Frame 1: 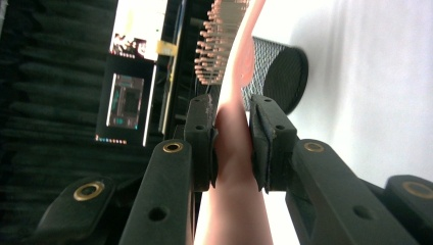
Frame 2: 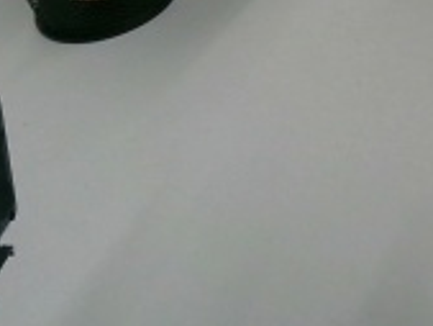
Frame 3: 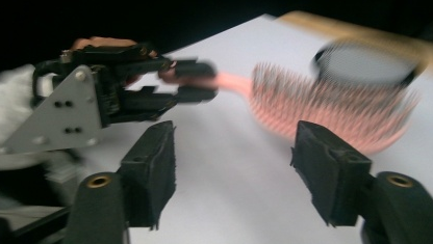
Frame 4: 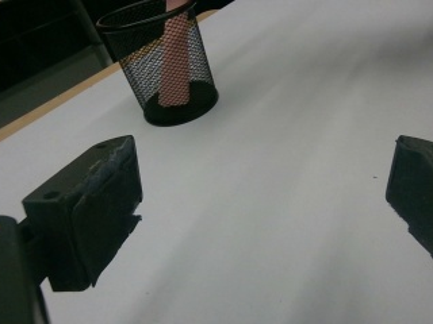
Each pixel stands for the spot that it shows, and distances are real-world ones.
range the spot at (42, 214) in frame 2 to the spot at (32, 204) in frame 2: 0.3 inches
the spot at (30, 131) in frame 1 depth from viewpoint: 73.2 inches
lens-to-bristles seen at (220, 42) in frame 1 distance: 5.6 inches
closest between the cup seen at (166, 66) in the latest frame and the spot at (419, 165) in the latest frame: the spot at (419, 165) in the latest frame
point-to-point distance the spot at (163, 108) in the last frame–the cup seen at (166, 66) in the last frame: 1.7 inches
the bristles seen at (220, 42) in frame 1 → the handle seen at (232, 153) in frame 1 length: 3.2 inches
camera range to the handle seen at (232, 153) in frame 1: 3.7 inches
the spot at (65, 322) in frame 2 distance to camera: 6.8 inches
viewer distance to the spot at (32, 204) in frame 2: 8.4 inches
